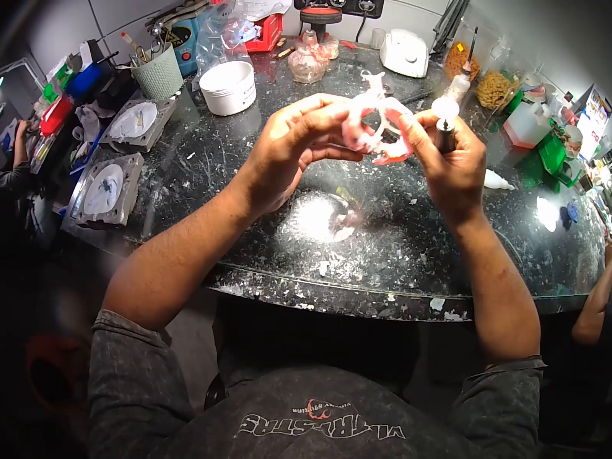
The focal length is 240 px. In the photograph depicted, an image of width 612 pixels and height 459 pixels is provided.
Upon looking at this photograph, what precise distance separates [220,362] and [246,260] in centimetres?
32.7

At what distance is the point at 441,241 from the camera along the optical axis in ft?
0.916

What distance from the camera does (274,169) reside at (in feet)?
0.600

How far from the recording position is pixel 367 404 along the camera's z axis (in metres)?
0.252

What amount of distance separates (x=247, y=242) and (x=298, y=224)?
2.57 inches

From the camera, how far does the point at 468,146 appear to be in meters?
0.165

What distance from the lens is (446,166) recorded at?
184 millimetres

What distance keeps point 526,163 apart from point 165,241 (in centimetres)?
67.9

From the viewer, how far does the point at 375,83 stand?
7.32 inches

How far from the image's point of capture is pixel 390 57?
15.16 inches

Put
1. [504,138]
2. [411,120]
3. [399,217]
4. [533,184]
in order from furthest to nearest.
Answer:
[504,138]
[533,184]
[399,217]
[411,120]

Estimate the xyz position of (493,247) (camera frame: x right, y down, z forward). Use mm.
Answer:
(197, 21, 190)

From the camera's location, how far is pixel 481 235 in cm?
19.4

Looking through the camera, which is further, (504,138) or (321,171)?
(504,138)

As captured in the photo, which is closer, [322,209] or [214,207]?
[214,207]

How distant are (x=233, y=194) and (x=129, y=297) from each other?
159 mm

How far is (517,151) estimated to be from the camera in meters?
0.351

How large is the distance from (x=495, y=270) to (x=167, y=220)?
0.410 meters

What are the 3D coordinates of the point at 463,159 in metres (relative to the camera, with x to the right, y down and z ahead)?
(0.142, -0.064, 0.171)

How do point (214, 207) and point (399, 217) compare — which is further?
point (399, 217)

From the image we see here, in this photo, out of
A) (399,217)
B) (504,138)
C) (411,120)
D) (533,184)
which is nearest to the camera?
(411,120)

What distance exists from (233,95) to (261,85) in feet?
0.314

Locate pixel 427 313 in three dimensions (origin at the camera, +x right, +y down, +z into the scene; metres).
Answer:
(0.147, 0.105, 0.248)
